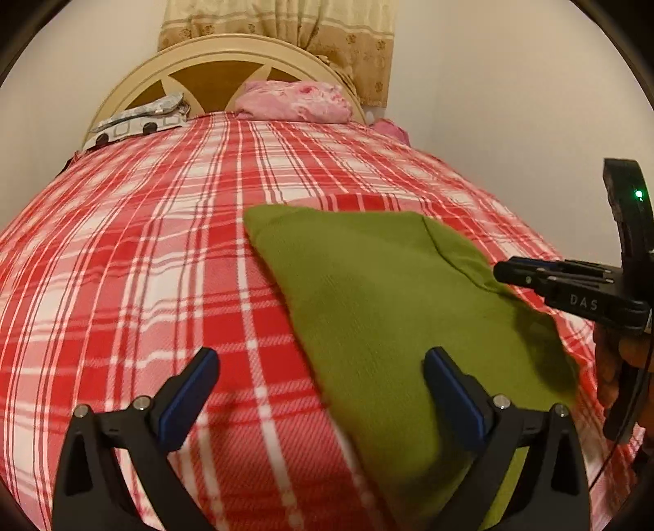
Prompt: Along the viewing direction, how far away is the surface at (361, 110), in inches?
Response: 54.0 inches

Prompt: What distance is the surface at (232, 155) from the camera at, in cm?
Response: 49.4 centimeters

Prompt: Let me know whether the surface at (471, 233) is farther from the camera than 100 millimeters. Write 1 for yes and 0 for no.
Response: 1

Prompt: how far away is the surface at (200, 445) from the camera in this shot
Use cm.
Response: 11.4 centimeters

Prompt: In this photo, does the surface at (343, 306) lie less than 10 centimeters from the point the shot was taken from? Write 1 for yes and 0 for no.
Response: 0

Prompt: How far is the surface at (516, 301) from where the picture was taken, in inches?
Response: 6.5 inches

